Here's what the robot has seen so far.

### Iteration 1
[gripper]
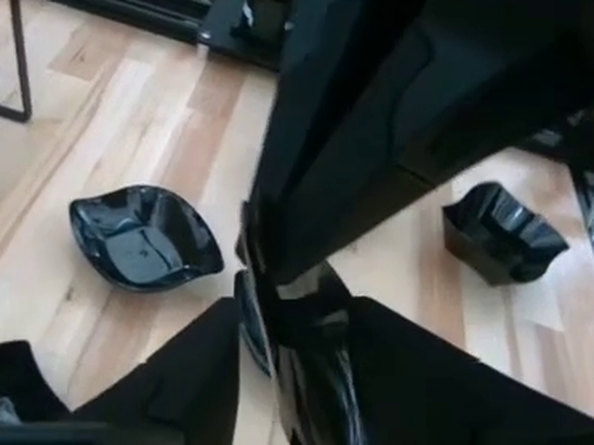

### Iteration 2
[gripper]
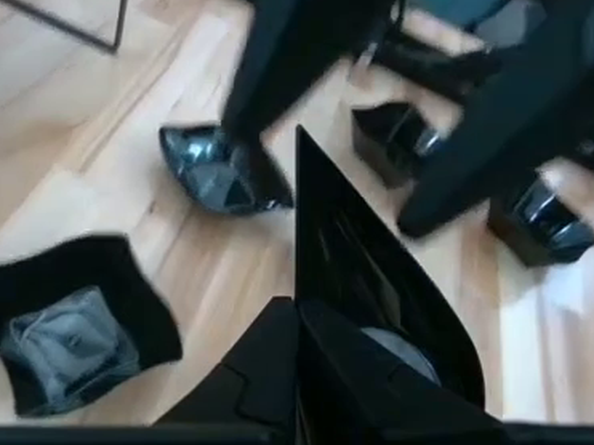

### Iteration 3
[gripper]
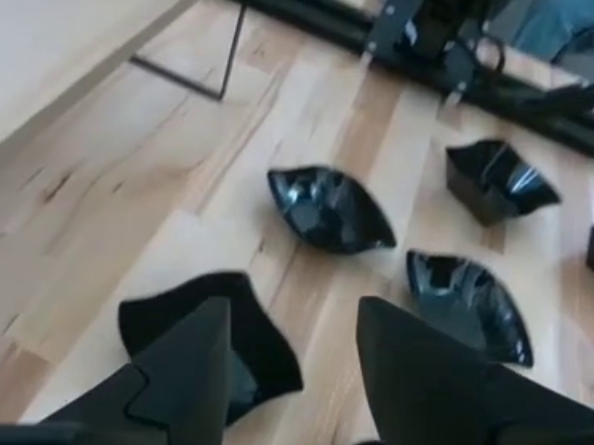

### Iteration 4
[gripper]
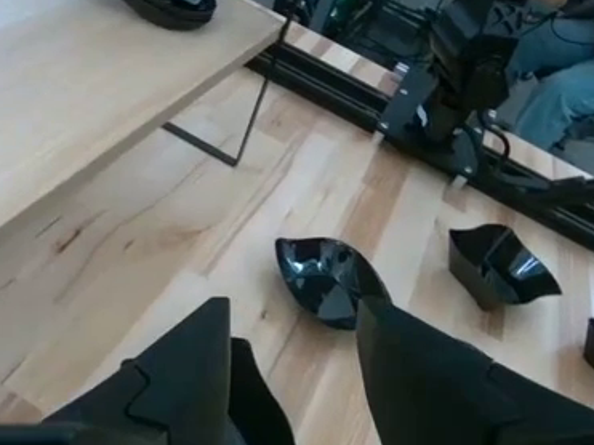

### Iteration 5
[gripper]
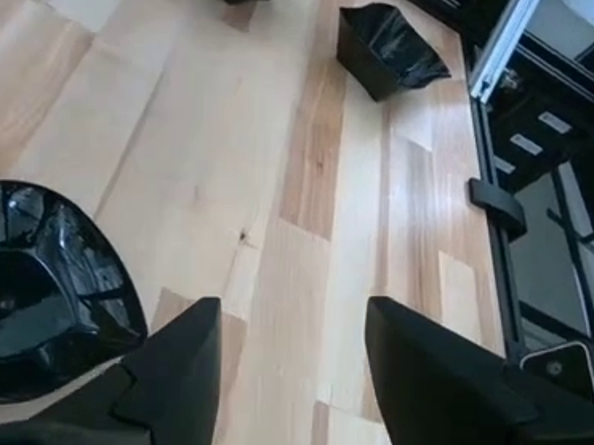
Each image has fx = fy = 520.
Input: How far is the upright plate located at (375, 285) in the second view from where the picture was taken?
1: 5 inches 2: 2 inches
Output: 1: 5 inches
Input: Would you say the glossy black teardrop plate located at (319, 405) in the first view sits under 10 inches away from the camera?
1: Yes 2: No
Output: 1: Yes
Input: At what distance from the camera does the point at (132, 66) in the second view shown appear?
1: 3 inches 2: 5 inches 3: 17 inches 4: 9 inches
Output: 3: 17 inches
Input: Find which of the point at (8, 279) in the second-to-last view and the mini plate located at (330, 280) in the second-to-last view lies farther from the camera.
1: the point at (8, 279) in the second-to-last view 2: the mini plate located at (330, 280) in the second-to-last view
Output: 2: the mini plate located at (330, 280) in the second-to-last view
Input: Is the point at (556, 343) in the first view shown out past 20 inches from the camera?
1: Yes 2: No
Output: 2: No
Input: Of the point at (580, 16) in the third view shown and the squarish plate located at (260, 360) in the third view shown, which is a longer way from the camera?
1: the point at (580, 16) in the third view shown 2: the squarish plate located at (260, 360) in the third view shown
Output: 1: the point at (580, 16) in the third view shown
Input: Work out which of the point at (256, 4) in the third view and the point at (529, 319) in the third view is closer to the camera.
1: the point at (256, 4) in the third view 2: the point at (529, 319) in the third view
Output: 2: the point at (529, 319) in the third view
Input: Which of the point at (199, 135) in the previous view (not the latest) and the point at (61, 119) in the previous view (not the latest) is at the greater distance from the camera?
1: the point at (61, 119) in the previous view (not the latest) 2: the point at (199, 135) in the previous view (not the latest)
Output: 2: the point at (199, 135) in the previous view (not the latest)
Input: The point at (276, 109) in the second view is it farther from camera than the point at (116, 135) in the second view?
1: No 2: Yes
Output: 1: No
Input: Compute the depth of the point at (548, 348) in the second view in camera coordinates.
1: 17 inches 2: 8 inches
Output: 1: 17 inches
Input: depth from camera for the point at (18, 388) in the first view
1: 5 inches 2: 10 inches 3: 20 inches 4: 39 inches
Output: 2: 10 inches
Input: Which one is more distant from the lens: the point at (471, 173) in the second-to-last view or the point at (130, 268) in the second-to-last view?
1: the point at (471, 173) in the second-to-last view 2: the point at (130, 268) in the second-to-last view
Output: 1: the point at (471, 173) in the second-to-last view
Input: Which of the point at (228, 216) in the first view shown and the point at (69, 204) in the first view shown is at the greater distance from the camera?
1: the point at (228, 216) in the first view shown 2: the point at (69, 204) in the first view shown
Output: 1: the point at (228, 216) in the first view shown
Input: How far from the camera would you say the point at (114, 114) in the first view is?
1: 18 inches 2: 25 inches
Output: 1: 18 inches
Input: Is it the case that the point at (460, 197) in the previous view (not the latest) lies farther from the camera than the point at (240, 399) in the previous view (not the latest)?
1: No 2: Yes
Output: 2: Yes
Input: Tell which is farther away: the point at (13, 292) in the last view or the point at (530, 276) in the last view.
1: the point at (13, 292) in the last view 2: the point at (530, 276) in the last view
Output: 2: the point at (530, 276) in the last view
